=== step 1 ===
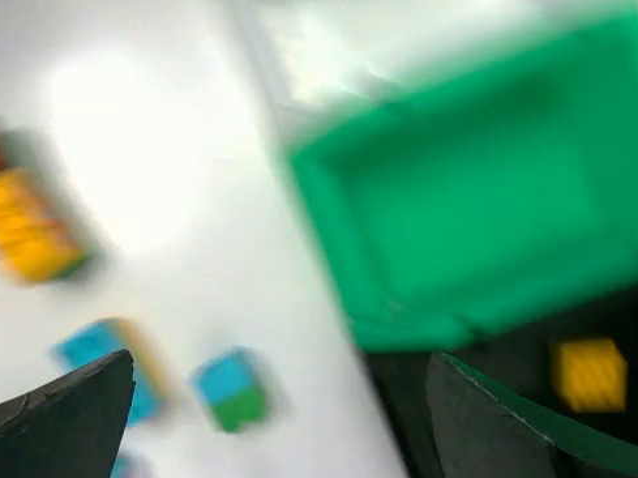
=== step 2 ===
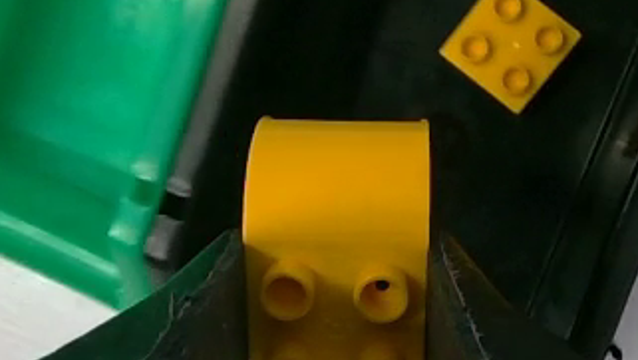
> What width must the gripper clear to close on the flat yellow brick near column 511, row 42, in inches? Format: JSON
{"value_in": 1.2}
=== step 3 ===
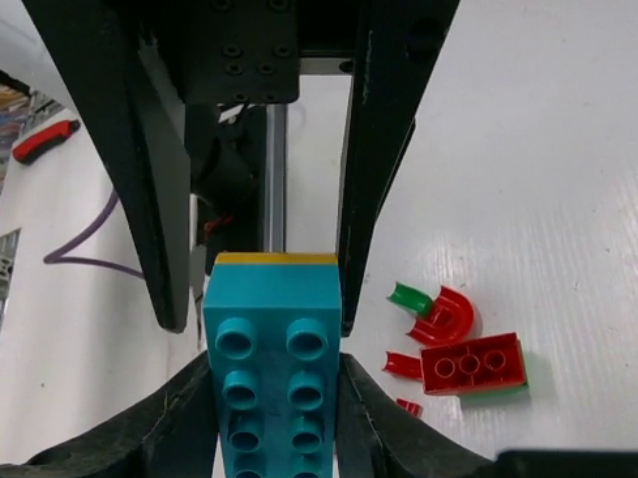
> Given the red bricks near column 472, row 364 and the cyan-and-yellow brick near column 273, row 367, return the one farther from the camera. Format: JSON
{"value": "red bricks"}
